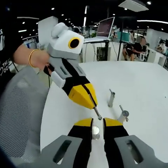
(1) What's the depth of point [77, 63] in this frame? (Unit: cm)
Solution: 18.7cm.
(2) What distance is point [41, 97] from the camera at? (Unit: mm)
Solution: 321mm.
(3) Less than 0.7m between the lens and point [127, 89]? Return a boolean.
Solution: True
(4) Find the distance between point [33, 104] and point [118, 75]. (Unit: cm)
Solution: 47.1cm.
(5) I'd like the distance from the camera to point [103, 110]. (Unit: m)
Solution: 0.233m.
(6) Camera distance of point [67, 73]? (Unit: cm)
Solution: 13.8cm.
